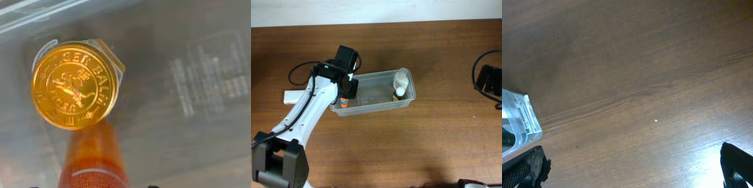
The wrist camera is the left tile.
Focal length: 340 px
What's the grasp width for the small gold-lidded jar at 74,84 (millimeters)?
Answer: It measures about 42 mm.
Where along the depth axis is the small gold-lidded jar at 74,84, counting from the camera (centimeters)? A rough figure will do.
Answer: 16 cm.
